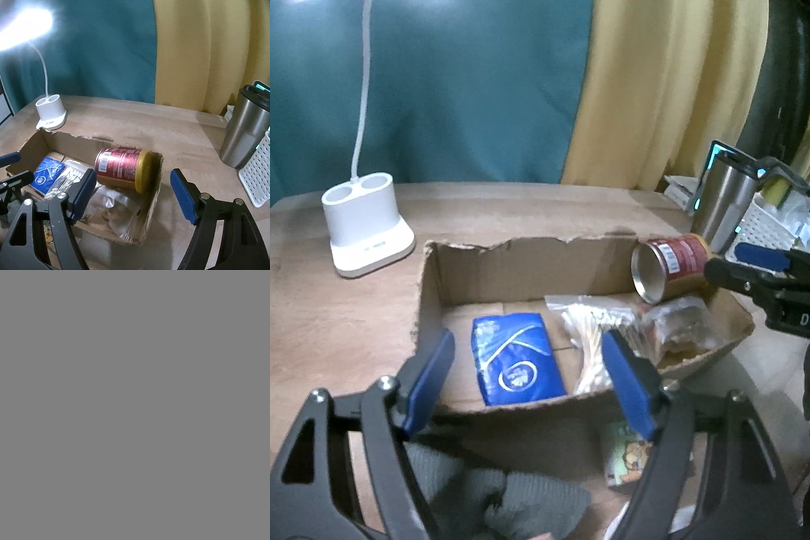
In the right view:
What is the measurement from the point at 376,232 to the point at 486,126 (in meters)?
0.235

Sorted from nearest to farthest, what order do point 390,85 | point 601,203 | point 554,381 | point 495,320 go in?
point 554,381
point 495,320
point 390,85
point 601,203

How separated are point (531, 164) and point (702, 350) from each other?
15.09 inches

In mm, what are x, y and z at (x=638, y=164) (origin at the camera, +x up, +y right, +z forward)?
(210, 199, 454)

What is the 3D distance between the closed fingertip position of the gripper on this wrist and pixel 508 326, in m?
0.053

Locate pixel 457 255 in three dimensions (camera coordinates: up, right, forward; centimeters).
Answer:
(1.0, -6.2, 18.4)

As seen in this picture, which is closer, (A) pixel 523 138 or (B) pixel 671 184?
(A) pixel 523 138

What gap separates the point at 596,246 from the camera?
212 mm

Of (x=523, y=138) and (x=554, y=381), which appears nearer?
(x=554, y=381)

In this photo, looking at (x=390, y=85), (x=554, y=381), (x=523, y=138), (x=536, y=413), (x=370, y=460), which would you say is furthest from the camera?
(x=523, y=138)

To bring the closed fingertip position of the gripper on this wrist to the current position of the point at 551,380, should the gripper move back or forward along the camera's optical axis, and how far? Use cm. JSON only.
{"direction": "forward", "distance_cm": 3.0}

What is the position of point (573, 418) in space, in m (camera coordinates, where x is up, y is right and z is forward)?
(-0.103, 0.024, 0.156)

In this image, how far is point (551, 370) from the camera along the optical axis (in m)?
0.165

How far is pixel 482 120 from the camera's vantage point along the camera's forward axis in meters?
0.342

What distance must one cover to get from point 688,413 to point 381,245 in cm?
29.6

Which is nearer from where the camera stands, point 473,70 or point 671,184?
point 473,70

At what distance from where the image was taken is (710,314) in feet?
0.622

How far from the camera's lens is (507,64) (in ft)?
0.921

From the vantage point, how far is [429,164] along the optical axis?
1.232 feet

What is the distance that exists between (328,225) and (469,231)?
17.9cm

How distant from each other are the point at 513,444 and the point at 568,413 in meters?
0.045

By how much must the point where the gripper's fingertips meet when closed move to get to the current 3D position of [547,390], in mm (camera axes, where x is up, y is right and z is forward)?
(-45, 12, 24)

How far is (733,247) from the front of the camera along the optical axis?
338 millimetres

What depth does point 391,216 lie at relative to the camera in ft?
0.851

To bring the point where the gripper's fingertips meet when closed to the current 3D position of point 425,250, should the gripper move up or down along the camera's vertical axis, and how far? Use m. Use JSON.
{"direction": "up", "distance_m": 0.048}

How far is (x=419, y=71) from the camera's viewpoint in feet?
0.838

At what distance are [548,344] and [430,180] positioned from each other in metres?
0.365
